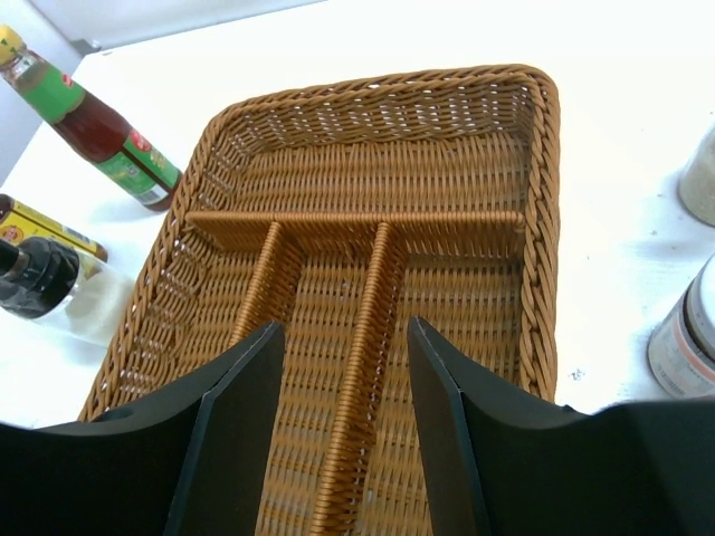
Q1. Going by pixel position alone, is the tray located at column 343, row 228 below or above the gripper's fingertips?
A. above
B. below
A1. A.

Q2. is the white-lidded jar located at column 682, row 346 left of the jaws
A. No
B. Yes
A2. A.

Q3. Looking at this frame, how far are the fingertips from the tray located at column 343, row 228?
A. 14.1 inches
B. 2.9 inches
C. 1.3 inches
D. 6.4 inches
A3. D.

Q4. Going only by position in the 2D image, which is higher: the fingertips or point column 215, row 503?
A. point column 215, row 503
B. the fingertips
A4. B.

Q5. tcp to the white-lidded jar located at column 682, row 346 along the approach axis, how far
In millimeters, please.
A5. 20 millimeters

